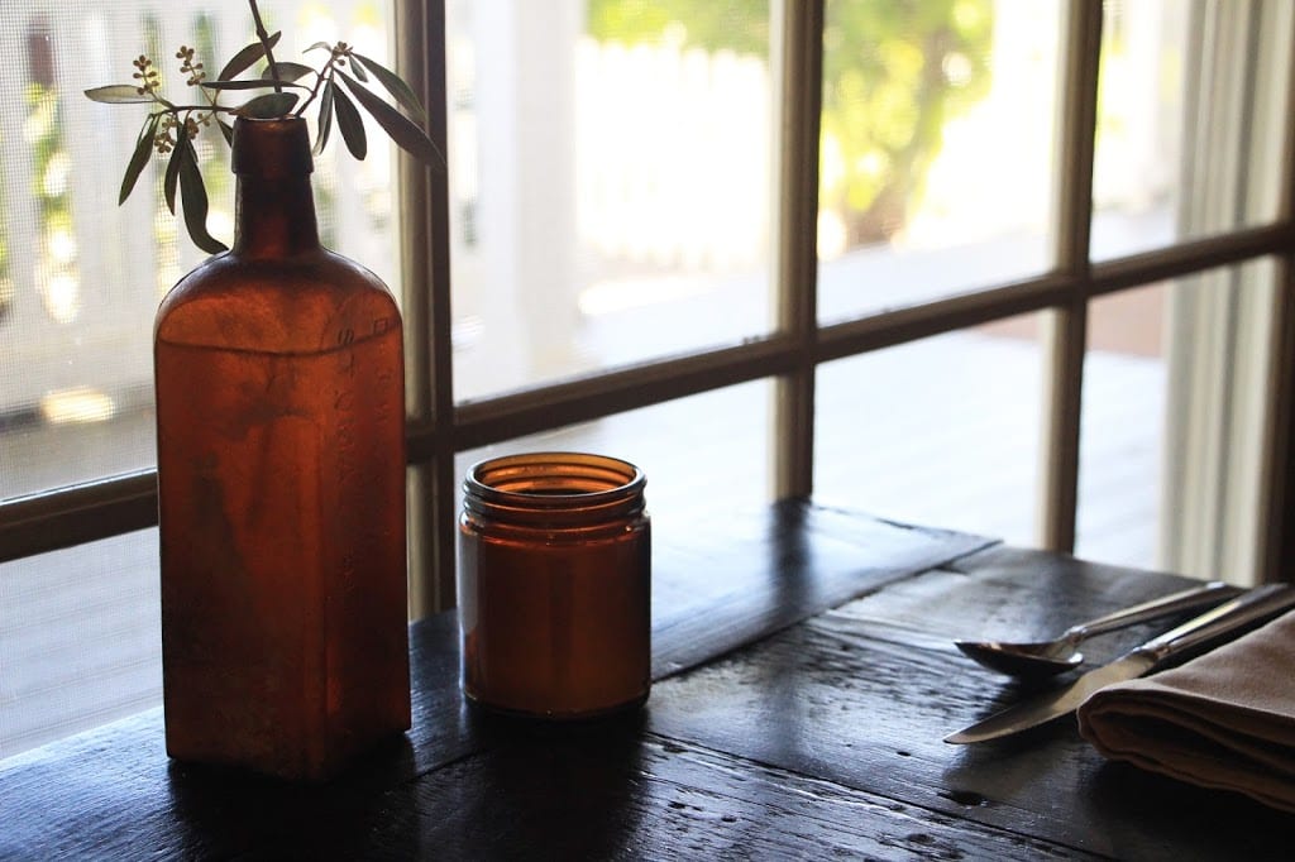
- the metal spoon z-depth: 104.2cm
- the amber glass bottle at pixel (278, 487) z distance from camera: 89.4cm
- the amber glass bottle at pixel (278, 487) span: 23.8cm
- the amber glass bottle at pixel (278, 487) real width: 8.9cm
